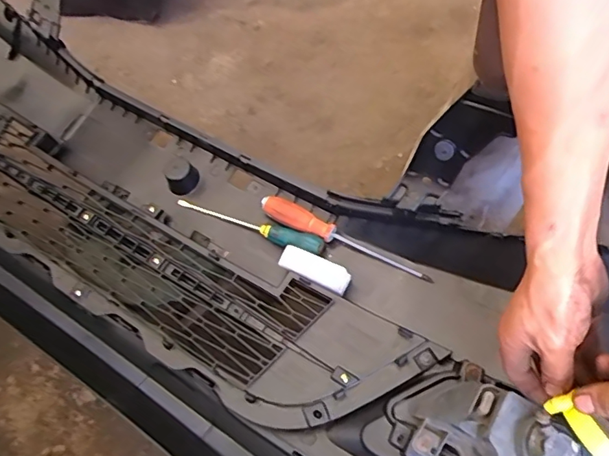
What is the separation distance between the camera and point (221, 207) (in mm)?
766

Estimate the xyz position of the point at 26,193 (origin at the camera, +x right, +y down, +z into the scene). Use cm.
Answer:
(-44.0, -5.4, 79.2)

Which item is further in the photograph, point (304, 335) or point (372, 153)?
point (372, 153)

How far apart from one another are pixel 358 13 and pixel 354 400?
1221mm

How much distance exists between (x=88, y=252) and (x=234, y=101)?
2.372 feet

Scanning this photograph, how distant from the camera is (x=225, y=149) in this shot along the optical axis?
794 mm

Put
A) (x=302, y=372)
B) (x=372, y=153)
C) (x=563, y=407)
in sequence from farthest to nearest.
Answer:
(x=372, y=153)
(x=302, y=372)
(x=563, y=407)

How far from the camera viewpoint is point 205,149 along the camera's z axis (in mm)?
801

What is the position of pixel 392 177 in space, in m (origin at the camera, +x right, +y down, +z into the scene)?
(0.198, -0.113, 1.130)

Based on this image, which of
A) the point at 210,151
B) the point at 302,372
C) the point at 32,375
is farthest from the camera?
the point at 32,375

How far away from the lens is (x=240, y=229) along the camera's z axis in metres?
0.75

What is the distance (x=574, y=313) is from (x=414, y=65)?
41.93 inches

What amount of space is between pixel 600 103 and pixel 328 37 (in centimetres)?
127.0

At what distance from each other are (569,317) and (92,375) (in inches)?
22.80

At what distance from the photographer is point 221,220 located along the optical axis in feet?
2.49

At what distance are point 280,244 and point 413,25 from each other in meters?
0.99

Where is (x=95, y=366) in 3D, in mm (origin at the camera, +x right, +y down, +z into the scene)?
(-284, 188, 679)

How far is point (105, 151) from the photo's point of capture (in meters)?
0.85

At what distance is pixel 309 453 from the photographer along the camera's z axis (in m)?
0.57

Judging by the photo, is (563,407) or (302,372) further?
(302,372)

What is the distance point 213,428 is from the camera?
0.63 m

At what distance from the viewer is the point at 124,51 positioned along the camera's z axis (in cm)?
141.9

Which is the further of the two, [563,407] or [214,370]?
[214,370]
